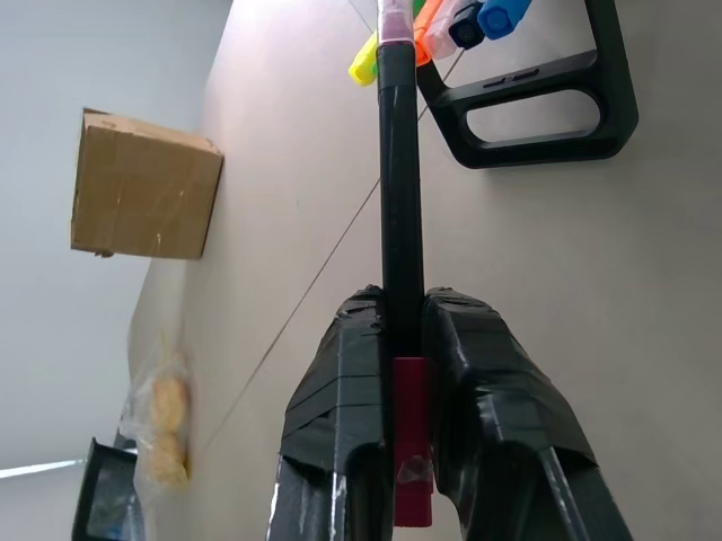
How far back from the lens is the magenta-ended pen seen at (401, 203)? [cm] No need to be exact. The distance between the lens and the magenta-ended pen seen at (401, 203) is 9 cm.
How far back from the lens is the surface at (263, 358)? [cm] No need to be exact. The distance between the lens and the surface at (263, 358) is 39 cm.
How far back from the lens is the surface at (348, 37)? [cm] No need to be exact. The distance between the lens and the surface at (348, 37) is 32 cm.
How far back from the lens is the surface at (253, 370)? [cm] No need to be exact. The distance between the lens and the surface at (253, 370) is 41 cm.
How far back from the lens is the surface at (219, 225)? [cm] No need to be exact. The distance between the lens and the surface at (219, 225) is 51 cm.
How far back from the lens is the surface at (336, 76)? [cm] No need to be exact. The distance between the lens and the surface at (336, 76) is 33 cm.
